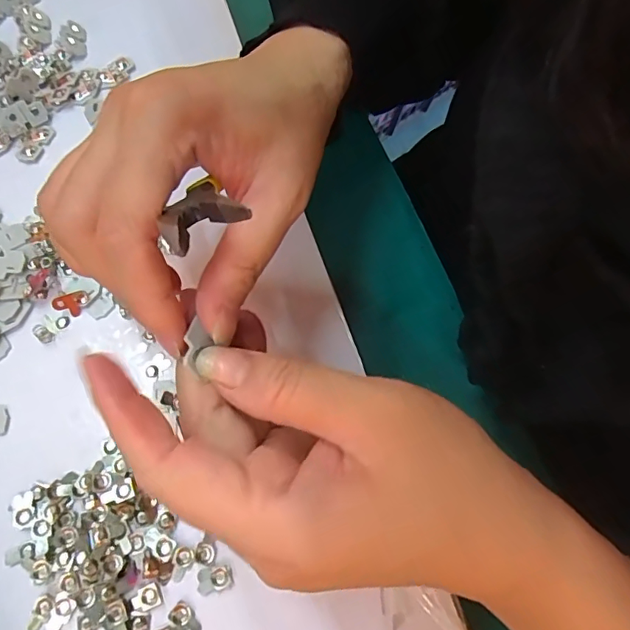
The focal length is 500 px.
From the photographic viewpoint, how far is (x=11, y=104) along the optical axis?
0.860 ft

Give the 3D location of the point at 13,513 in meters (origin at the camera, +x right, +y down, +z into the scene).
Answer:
(-0.130, 0.084, 0.214)

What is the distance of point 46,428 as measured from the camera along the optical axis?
0.228m

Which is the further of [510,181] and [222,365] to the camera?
[510,181]

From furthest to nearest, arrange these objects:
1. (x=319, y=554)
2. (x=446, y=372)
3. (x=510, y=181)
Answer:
(x=446, y=372), (x=510, y=181), (x=319, y=554)

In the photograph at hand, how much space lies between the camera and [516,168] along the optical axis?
18.9cm

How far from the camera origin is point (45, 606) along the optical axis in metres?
0.208

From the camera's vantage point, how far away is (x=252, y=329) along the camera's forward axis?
197 millimetres

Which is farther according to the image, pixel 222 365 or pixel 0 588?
pixel 0 588

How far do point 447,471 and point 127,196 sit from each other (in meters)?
0.120

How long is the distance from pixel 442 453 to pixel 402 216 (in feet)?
0.623

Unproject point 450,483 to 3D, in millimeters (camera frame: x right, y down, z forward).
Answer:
(36, 45, 148)

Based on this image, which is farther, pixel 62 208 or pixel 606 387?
pixel 606 387

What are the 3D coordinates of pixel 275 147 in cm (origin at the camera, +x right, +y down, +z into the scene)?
(-1.4, -5.8, 16.8)

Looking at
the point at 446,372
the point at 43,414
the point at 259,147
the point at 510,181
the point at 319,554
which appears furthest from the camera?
the point at 446,372

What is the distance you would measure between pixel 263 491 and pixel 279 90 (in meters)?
0.130

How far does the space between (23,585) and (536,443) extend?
0.729ft

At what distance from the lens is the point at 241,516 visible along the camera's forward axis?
141mm

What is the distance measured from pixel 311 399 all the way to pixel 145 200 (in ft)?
0.251

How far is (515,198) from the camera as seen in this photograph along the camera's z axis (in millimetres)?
189

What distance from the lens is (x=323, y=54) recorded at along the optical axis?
19.9cm

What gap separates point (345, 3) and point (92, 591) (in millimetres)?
304

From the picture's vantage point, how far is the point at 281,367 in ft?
0.516
